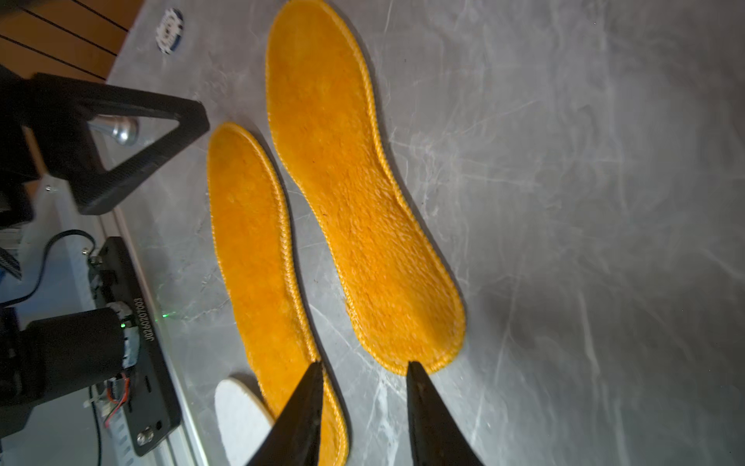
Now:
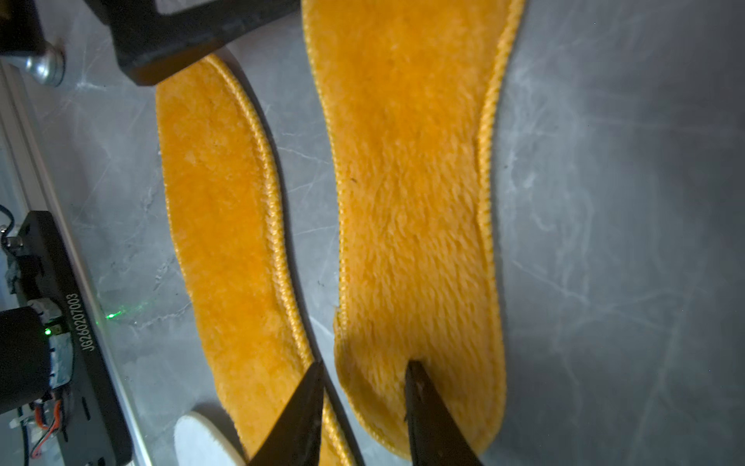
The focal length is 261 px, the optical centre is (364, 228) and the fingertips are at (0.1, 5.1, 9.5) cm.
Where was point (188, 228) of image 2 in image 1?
[228, 246]
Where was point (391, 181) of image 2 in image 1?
[343, 205]
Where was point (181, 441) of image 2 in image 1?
[220, 400]
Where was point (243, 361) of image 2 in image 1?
[264, 335]
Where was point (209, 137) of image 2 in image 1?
[243, 184]
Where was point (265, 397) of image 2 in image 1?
[279, 359]
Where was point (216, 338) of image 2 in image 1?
[246, 320]
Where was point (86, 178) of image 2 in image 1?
[150, 213]
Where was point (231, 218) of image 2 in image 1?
[257, 238]
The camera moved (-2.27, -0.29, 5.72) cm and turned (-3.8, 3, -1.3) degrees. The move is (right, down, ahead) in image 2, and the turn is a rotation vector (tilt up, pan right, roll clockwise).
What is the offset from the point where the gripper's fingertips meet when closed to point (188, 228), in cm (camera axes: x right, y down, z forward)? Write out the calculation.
In image 1: (228, 246)
Lens distortion: small
Corrected for the turn = (228, 246) rotated by (3.8, -3, 1.3) degrees = (210, 226)
Shift in x = 210 − 188 = 22 px
Pixels from centre = 210 − 364 = -154 px
Depth = (focal length × move right − pixels from centre × move ahead) / shift = (261 × (-2.27) − (-154) × 5.72) / 22 = (-592.47 − (-880.88)) / 22 = 288.41 / 22 = 13.1 cm
Right of the camera = (x − centre x) × depth / focal length = (188 − 364) × 13.1 / 261 = -8.8 cm
Down from the camera = (y − centre y) × depth / focal length = (228 − 228) × 13.1 / 261 = 0.0 cm
From the fingertips = (right, down, depth) − fingertips = (-8.8, 0.0, 13.1) − (0.1, 5.1, 9.5) = (-8.9, -5.1, 3.6) cm
Between the fingers? no
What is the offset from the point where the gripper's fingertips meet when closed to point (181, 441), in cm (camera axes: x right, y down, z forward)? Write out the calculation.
In image 1: (220, 400)
Lens distortion: small
Corrected for the turn = (220, 400) rotated by (3.8, -3, 1.3) degrees = (204, 378)
Shift in y = 378 − 441 = -63 px
Pixels from centre = 378 − 228 = 150 px
Depth = (focal length × move down − pixels from centre × move ahead) / shift = (261 × (-0.29) − 150 × 5.72) / (-63) = (-75.69 − 858) / (-63) = -933.69 / (-63) = 14.8 cm
Right of the camera ≈ -10.4 cm
Down from the camera ≈ 11.3 cm
From the fingertips = (right, down, depth) − fingertips = (-10.4, 11.3, 14.8) − (0.1, 5.1, 9.5) = (-10.5, 6.2, 5.3) cm
Between the fingers? no
